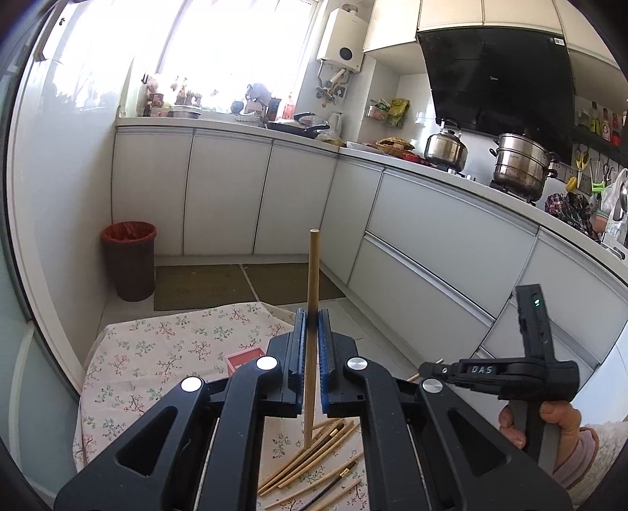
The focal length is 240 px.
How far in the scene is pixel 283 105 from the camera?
1.569 m

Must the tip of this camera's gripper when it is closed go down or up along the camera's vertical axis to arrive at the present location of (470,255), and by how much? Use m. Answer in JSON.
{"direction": "up", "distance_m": 0.042}

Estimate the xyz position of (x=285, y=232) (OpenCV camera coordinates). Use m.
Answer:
(-0.171, -0.148, 1.413)

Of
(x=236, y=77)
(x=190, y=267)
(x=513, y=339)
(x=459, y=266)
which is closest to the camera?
(x=513, y=339)

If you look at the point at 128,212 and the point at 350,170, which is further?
the point at 350,170

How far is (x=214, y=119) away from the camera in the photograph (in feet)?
4.429

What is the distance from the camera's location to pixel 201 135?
0.935 m

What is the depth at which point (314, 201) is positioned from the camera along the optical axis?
4.598ft

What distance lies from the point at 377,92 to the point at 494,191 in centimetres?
135.9

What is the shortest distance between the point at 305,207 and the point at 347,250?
356mm

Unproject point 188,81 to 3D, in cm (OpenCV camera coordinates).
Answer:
(-86.8, -120.8, 116.7)

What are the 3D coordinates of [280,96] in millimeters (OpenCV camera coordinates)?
(-257, -1235, 1551)

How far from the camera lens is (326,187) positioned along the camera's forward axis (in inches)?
54.91

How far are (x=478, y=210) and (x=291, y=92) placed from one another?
5.323 ft

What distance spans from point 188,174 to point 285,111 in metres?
1.005

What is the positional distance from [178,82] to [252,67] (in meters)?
0.567

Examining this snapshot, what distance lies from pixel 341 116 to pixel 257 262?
4.153ft

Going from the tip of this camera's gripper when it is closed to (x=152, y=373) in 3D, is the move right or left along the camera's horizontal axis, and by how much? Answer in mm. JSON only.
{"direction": "left", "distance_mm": 336}

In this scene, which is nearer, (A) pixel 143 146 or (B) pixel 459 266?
(B) pixel 459 266

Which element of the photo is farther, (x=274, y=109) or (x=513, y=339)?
(x=274, y=109)

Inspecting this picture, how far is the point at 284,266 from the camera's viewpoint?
4.940 ft

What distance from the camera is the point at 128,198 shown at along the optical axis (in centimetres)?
88.5

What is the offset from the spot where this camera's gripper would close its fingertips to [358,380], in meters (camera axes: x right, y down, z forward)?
(0.015, 0.006, -0.058)

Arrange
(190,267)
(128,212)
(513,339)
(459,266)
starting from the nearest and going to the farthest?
(513,339)
(459,266)
(128,212)
(190,267)

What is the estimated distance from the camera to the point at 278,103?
1.498 meters

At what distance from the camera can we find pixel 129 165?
0.821 meters

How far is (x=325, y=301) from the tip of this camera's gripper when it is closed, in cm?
116.7
